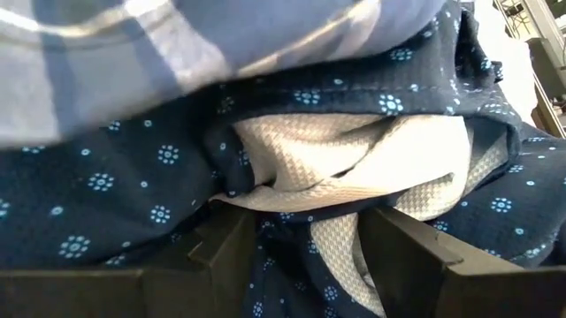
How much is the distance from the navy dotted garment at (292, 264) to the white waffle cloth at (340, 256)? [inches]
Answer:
0.8 in
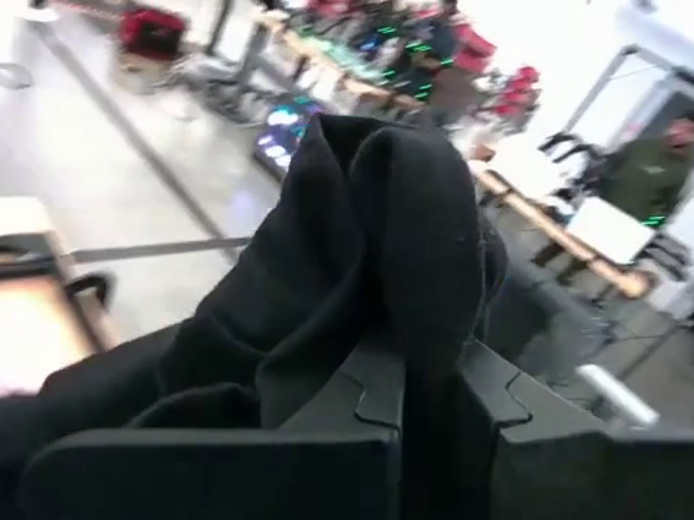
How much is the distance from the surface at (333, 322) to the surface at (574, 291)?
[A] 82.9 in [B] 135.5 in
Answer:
B
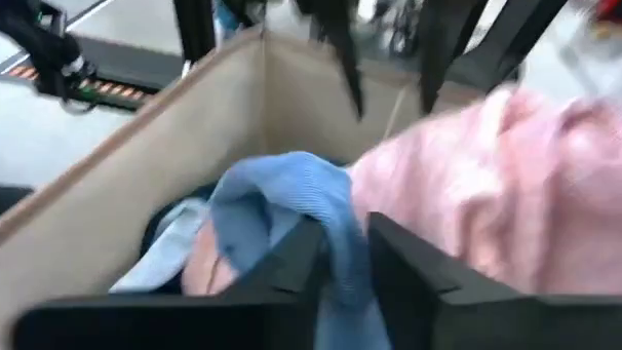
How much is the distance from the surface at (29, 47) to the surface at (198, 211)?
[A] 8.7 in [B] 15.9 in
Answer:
B
